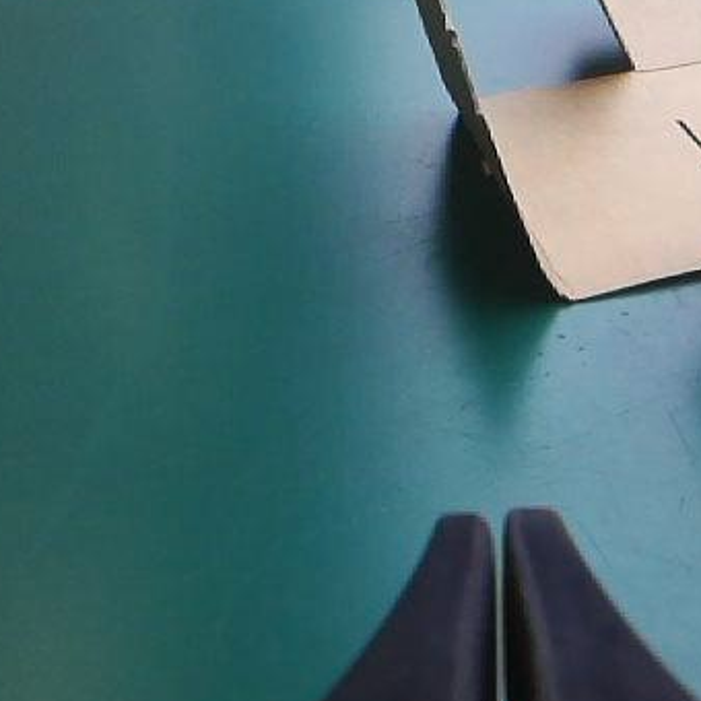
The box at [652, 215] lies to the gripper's right.
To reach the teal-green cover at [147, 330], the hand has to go left.
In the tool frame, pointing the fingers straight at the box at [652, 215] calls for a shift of 0.076 meters right and 0.048 meters down.
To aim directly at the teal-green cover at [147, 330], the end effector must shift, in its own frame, down.
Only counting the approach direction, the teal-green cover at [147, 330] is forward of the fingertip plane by 0.288 meters.
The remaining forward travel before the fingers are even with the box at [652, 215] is 0.348 meters.
